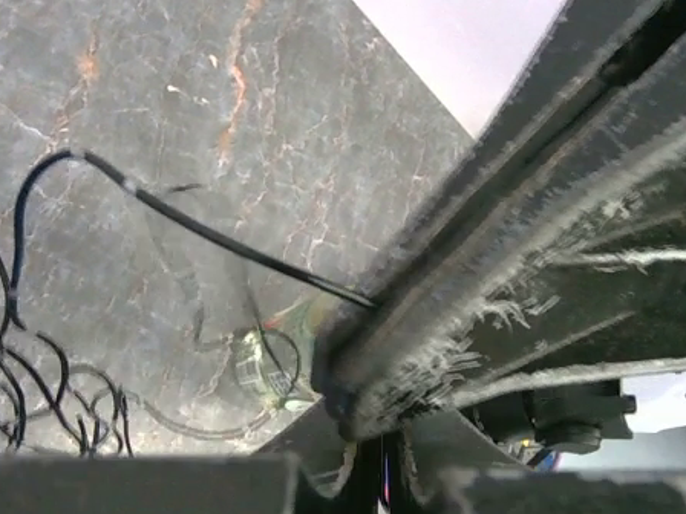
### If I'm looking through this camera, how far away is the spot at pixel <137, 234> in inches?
15.6

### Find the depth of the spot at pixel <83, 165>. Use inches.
15.4

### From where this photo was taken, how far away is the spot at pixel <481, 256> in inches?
3.1

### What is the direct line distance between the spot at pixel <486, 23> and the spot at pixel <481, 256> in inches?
22.9

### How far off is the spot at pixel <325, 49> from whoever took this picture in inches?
21.6

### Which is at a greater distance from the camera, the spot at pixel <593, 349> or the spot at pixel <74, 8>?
spot at pixel <74, 8>

